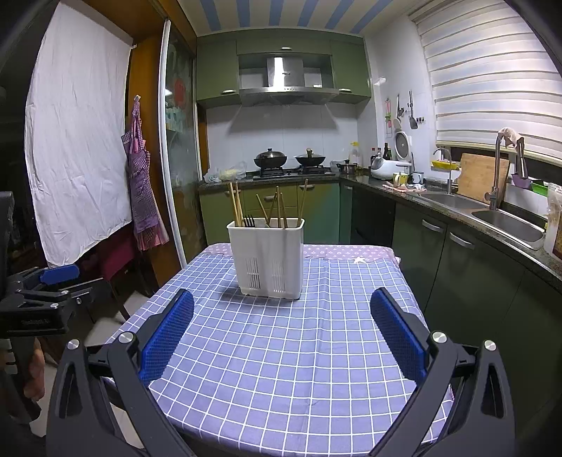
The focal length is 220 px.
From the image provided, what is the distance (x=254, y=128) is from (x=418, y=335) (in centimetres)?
242.9

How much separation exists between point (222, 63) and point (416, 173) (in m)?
1.98

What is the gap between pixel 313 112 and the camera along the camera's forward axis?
7.085 feet

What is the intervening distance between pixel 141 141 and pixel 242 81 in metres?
1.48

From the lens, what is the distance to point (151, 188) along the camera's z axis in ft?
3.97

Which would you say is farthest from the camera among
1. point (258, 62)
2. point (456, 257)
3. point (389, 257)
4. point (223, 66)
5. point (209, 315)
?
point (258, 62)

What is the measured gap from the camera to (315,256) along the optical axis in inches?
24.10

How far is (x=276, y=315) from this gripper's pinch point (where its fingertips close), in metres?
0.29

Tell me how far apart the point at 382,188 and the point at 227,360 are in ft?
4.03

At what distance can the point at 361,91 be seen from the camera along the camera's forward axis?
5.742ft

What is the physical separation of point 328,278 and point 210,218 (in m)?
1.61

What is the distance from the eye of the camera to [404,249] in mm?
1014

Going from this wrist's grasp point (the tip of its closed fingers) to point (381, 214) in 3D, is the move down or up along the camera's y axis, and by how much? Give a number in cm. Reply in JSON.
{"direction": "up", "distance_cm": 14.9}

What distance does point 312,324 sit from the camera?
1.177ft

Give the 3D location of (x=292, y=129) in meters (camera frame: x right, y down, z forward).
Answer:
(0.140, -1.143, 2.204)

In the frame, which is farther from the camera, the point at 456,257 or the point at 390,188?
the point at 390,188

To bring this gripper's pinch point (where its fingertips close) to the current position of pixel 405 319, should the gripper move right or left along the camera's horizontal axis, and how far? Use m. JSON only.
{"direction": "right", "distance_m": 0.055}

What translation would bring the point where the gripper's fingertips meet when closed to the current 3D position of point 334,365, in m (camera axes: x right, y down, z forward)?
(0.080, 0.161, 0.140)

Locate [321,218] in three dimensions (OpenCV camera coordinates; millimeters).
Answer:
(396, -135, 2004)

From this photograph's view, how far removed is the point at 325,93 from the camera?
170.8 centimetres

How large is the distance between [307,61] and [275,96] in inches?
25.02

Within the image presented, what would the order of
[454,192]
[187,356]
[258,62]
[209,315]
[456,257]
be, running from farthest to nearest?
[258,62]
[454,192]
[456,257]
[209,315]
[187,356]

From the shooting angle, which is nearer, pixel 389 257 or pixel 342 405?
pixel 342 405

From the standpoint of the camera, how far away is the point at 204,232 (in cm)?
198.3

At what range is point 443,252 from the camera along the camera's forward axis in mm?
704

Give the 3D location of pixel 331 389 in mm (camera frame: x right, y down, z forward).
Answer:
(70, 213, 231)

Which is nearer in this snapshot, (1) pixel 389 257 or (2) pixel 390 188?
(1) pixel 389 257
